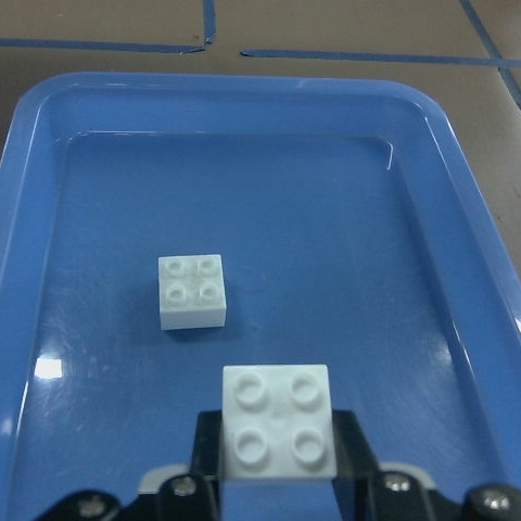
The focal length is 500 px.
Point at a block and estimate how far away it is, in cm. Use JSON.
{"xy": [276, 406], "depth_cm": 14.7}
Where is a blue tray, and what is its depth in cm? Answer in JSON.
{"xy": [334, 195], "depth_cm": 31.7}
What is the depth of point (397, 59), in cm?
41.1
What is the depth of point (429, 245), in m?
0.298
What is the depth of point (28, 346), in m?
0.244
